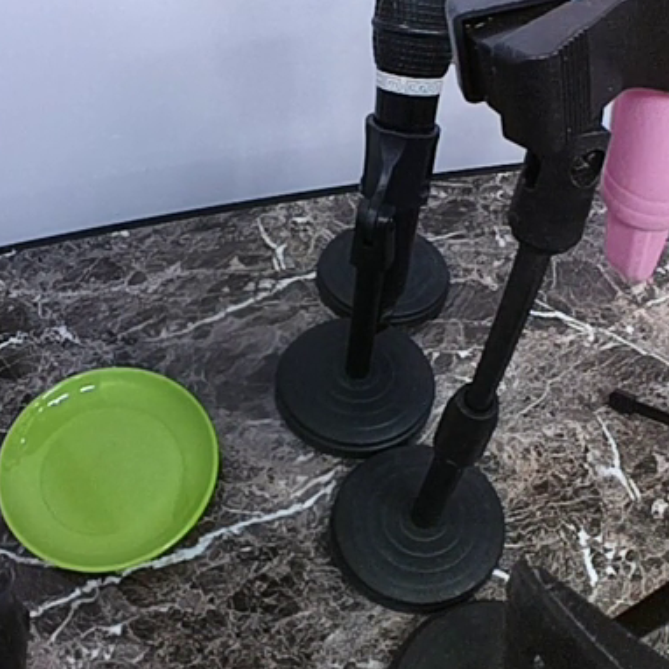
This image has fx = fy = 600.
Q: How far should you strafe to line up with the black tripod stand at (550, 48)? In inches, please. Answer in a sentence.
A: Lining my fingers up with the black tripod stand at (550, 48) takes a sideways move of 2.3 inches to the right.
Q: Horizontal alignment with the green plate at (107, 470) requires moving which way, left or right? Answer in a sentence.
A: To reach the green plate at (107, 470), the hand has to go left.
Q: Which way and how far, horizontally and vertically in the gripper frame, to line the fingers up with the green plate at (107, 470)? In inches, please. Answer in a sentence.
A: The in-plane displacement from the gripper axis to the green plate at (107, 470) amounts to 3.8 inches to the left and 6.8 inches down.
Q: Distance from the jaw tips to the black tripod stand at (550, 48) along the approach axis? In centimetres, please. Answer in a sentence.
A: The approach depth from the fingertips to the black tripod stand at (550, 48) is about 5.3 centimetres.
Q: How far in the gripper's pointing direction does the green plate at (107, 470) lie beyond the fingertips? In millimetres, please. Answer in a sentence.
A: The approach depth from the fingertips to the green plate at (107, 470) is about 238 millimetres.
